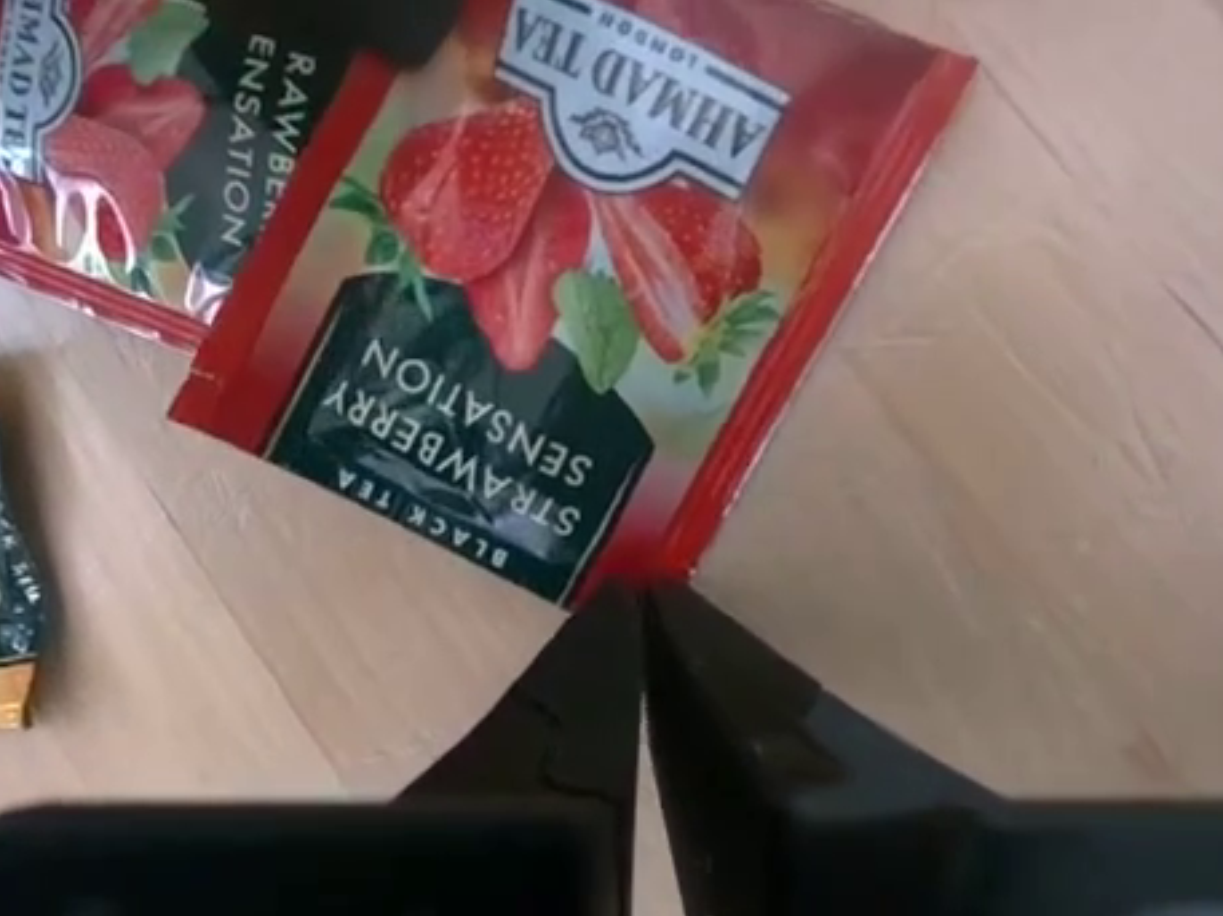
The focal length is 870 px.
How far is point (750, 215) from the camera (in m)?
0.099
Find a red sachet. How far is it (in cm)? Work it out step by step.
Location: (584, 218)
Edge pixels: (333, 109), (806, 365)
Apparent span = √((806 - 333)² + (365 - 109)²) = 538 px
True span ≈ 6.9 cm
Distance from the camera = focal length · true span / apparent span = 870 · 6.9 / 538 = 11.2 cm
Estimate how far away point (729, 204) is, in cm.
9.9
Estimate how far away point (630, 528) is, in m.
0.107
